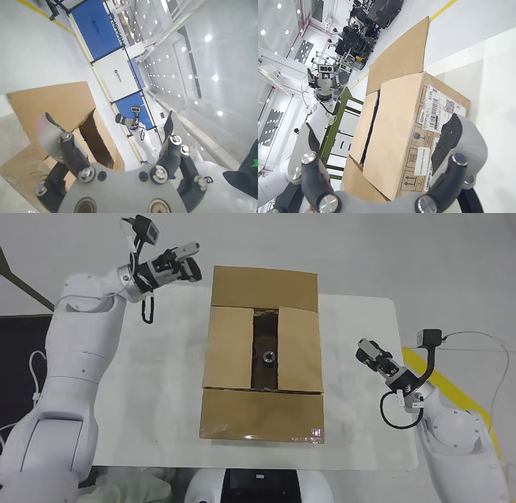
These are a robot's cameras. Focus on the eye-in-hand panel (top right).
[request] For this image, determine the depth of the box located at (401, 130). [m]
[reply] 0.234m from the camera.
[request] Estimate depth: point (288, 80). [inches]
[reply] It's 215.4in away.
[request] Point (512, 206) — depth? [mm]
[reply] The camera is 176mm from point (512, 206).
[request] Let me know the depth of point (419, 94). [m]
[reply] Roughly 0.235m.
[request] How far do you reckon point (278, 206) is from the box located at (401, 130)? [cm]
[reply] Just about 19.5cm.
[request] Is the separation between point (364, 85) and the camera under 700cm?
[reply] Yes
